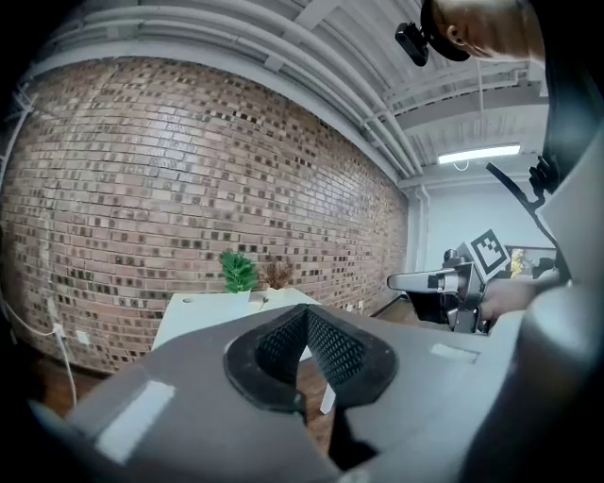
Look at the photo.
**Camera distance of point (381, 221) (m)? Round it.**
1.9

**Camera distance of point (300, 241) (m)? Round it.**
1.1

**Camera distance of point (319, 223) (m)? Round it.**
1.2

**Camera distance of point (434, 233) (m)? Round it.**
2.2

**Camera distance of point (306, 174) (m)? Round it.**
1.1

**Camera distance of point (290, 147) (m)? Round it.**
1.0

